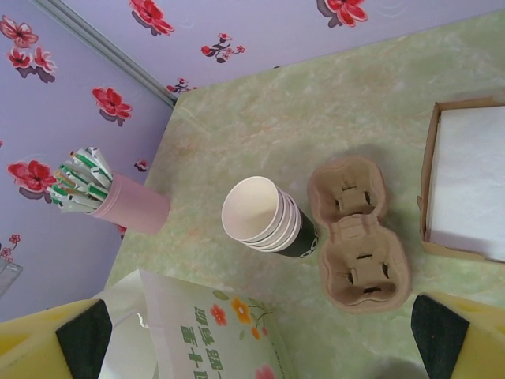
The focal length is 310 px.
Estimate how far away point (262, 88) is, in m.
0.733
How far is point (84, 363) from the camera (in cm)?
8.2
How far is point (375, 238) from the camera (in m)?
0.400
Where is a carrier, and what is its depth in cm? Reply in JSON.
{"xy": [359, 238], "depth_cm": 40.1}
